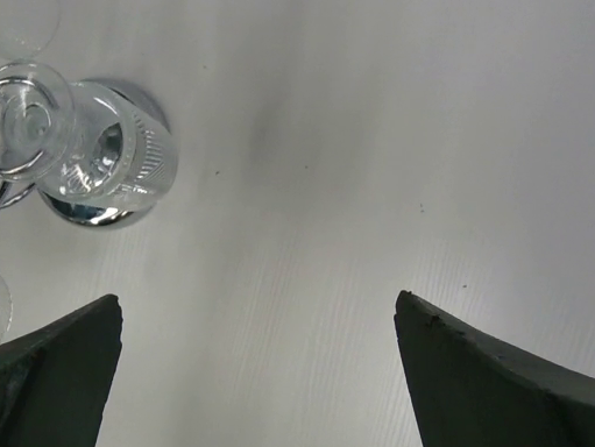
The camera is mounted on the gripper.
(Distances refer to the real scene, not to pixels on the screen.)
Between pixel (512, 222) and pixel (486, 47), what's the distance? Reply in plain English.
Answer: The Euclidean distance from pixel (512, 222) to pixel (486, 47) measures 14.7 cm.
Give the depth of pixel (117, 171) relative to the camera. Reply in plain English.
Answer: From the viewpoint of this photo, pixel (117, 171) is 24.2 cm away.
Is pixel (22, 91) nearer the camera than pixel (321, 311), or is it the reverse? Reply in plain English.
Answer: Between pixel (22, 91) and pixel (321, 311), the lens is nearest to pixel (22, 91).
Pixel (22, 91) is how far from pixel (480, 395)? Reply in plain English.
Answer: The distance of pixel (480, 395) from pixel (22, 91) is about 22.1 cm.
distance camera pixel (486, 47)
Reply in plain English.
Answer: The depth of pixel (486, 47) is 38.9 cm.
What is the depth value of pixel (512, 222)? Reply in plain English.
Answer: Pixel (512, 222) sits 38.5 cm from the camera.
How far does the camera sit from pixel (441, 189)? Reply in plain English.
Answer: The range from the camera to pixel (441, 189) is 39.4 cm.
